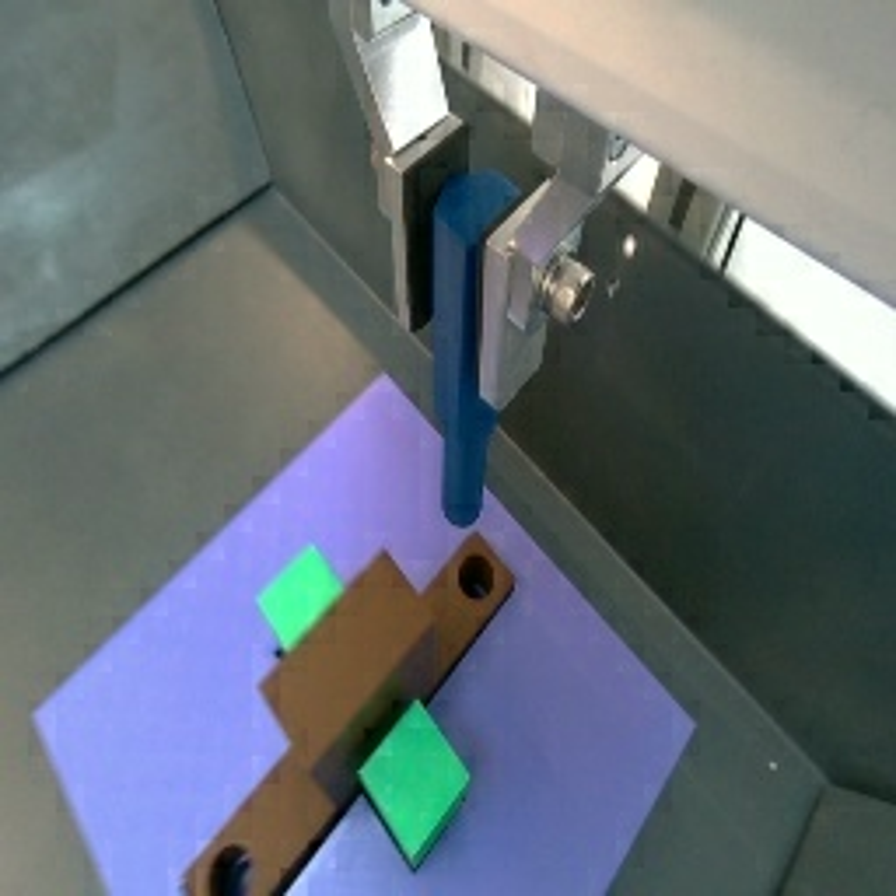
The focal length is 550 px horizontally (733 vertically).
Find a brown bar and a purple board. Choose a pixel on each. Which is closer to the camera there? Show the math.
Brown bar: at (355, 719), depth ≈ 19.2 cm
Purple board: at (593, 740), depth ≈ 26.2 cm
Compare the depths: 19.2 < 26.2
Closer: brown bar
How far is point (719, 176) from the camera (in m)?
0.07
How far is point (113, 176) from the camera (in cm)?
43.8
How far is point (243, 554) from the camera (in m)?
0.30
